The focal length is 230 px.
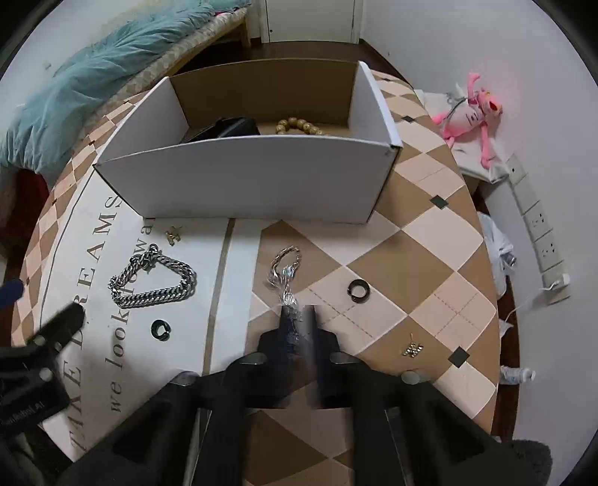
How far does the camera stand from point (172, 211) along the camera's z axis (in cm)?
15.0

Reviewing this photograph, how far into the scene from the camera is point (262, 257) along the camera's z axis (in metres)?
0.145

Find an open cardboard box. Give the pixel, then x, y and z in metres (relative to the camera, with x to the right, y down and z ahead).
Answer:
(247, 183), at (-0.027, -0.039, 0.121)

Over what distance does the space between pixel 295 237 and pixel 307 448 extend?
0.133m

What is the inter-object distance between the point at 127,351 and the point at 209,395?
0.106 meters

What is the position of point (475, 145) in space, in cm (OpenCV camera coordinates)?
(59.9, -36.3, 53.4)

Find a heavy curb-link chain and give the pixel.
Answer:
(153,278)

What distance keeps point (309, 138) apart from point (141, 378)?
0.567ft

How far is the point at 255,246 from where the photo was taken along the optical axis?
14.8cm

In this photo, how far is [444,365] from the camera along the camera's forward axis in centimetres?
11.2

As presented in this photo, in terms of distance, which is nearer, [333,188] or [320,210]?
[333,188]

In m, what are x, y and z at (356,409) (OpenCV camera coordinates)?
(0.018, 0.047, 0.057)

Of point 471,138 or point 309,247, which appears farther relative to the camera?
point 471,138

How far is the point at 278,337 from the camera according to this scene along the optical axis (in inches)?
4.03

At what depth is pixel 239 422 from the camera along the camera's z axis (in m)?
0.051

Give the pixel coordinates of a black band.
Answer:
[227, 127]

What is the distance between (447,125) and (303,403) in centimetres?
81.5

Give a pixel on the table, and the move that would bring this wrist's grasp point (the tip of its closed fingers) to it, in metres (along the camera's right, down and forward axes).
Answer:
(418, 239), offset (0.085, -0.047, 0.018)

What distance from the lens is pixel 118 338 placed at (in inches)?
4.78

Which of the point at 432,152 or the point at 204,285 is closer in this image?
the point at 204,285

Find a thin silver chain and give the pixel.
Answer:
[283, 269]

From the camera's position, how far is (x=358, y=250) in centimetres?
14.5
